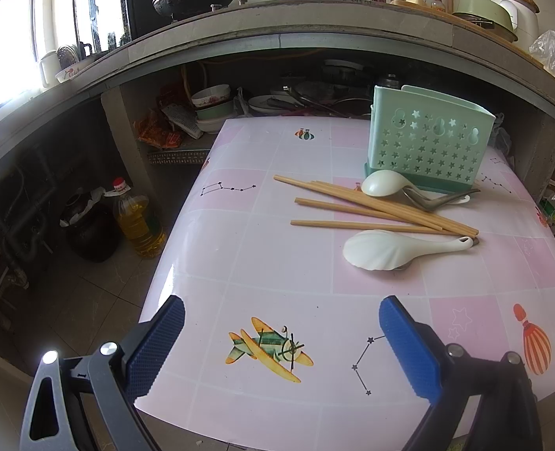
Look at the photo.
- Is it the white scalloped spoon near x=389, y=250 or the mint green utensil holder near x=427, y=142 that's closer to the camera?
- The white scalloped spoon
- depth check: the concrete counter near x=317, y=35 vs the metal spoon near x=436, y=200, which is farther
- The concrete counter
- I'm wondering how far the oil bottle near x=136, y=220 is from the metal spoon near x=436, y=200.
- 880 mm
- From the camera's point of view, is the oil bottle near x=136, y=220 or the point at x=372, y=251 farther away?
- The oil bottle near x=136, y=220
- Out of the pink table near x=263, y=252 and the point at x=106, y=332, which is closer in?
- The pink table near x=263, y=252
- What distance separates the point at x=138, y=63 from the camera?
- 467 mm
- Judging from the image, how far is the white scalloped spoon near x=389, y=250 from the mint green utensil holder near x=427, y=142?
- 171 mm
- Is the point at x=424, y=244 farther from the camera than the point at x=284, y=426, or is it the other way around?
- The point at x=424, y=244
